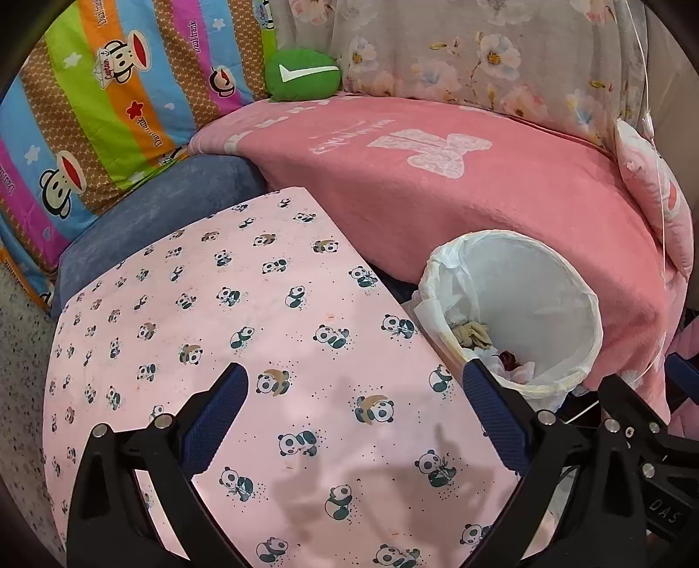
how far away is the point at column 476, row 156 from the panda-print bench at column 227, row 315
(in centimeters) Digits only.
53
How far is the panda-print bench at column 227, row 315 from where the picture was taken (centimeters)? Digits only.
30
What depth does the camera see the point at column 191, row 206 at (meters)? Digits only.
0.60
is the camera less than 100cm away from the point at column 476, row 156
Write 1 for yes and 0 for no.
1
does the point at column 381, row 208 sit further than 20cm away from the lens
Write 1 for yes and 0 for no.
1
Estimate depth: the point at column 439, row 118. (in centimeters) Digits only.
65
